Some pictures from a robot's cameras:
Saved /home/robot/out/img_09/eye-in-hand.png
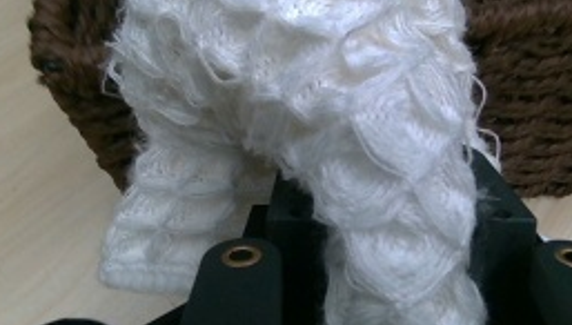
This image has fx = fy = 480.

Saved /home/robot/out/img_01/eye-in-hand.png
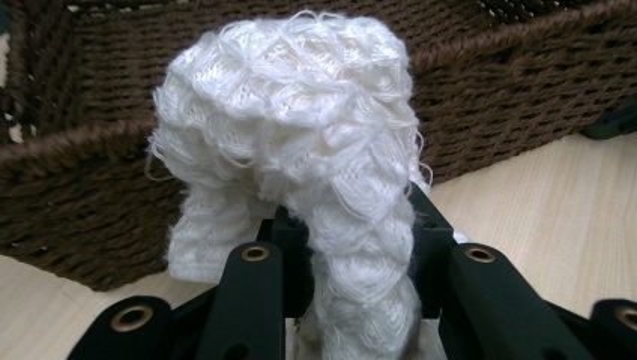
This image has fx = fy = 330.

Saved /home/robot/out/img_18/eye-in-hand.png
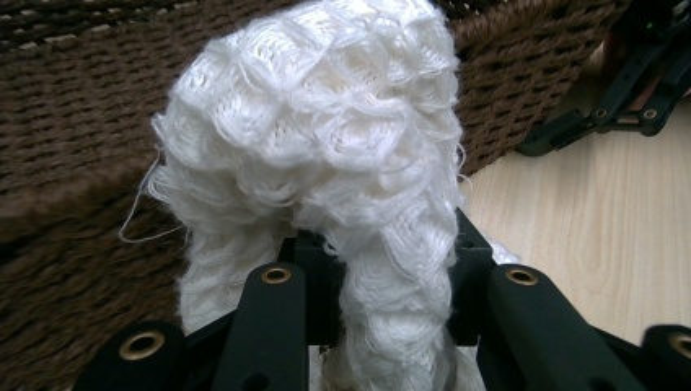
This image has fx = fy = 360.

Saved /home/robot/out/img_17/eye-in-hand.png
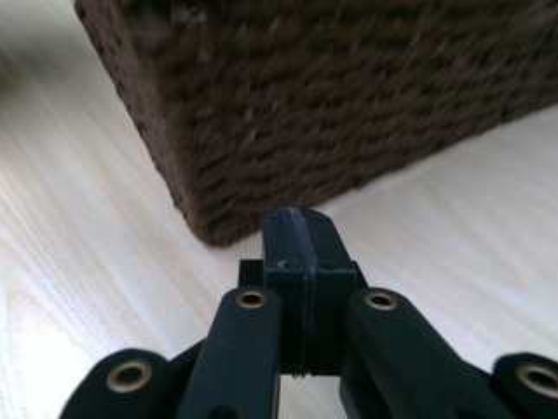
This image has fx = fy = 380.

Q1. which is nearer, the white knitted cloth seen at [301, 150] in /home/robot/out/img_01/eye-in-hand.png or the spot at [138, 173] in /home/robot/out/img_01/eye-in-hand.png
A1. white knitted cloth seen at [301, 150] in /home/robot/out/img_01/eye-in-hand.png

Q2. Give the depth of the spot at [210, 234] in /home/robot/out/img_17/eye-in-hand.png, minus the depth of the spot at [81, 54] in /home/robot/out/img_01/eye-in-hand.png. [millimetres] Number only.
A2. -112

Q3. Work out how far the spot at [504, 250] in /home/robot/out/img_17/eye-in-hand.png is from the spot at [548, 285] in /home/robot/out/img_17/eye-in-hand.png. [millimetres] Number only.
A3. 21

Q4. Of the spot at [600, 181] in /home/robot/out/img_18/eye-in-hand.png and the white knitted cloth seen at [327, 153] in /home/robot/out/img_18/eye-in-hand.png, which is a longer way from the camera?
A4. spot at [600, 181] in /home/robot/out/img_18/eye-in-hand.png

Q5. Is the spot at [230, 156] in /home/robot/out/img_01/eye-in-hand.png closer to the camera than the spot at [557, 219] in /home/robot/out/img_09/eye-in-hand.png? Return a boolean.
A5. true

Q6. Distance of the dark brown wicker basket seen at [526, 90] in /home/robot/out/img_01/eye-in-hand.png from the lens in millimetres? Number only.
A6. 166

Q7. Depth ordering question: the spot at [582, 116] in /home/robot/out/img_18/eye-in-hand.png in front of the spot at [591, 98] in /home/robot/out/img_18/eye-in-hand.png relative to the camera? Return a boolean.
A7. true

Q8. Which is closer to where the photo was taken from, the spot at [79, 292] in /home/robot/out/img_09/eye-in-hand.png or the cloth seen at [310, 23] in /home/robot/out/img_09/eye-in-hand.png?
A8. cloth seen at [310, 23] in /home/robot/out/img_09/eye-in-hand.png

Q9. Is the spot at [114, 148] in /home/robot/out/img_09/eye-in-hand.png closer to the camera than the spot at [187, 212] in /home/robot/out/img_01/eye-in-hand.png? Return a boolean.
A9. false

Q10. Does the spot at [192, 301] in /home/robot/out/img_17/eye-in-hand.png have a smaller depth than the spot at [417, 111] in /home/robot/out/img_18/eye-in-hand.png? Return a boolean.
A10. false

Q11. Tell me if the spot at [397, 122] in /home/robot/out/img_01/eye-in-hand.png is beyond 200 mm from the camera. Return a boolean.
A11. false

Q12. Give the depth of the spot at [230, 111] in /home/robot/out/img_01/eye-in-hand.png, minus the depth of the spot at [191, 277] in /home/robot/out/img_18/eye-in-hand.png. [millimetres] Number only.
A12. -26

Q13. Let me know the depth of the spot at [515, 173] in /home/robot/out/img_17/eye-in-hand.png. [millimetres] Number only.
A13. 209

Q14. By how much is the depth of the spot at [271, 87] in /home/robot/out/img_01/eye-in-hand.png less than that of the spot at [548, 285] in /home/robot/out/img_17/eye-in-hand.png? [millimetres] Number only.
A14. 104

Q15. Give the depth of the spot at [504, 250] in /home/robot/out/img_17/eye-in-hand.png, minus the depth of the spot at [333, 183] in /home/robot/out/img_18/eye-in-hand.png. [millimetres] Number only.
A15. 111

